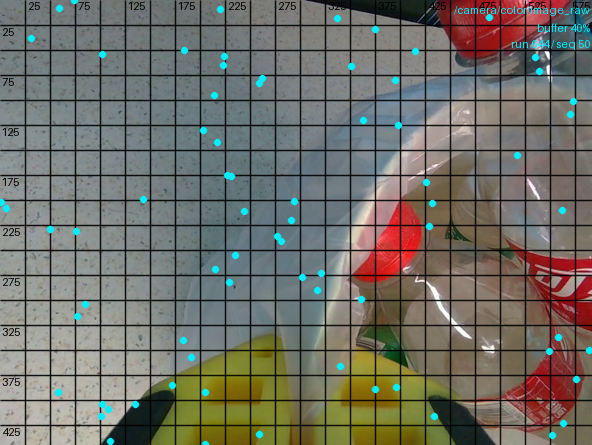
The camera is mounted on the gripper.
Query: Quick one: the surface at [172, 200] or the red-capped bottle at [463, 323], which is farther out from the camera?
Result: The surface at [172, 200]
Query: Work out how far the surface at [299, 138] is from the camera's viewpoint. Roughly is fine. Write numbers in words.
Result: Forty-four centimetres
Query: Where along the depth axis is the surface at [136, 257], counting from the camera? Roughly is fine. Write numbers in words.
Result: Thirty-four centimetres
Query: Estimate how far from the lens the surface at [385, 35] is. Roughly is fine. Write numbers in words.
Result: Fifty-five centimetres
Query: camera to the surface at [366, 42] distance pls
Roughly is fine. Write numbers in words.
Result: Fifty-three centimetres
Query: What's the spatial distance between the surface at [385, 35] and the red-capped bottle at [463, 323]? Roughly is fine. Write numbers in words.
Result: Fifty-five centimetres
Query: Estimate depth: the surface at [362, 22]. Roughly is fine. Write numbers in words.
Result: Fifty-four centimetres
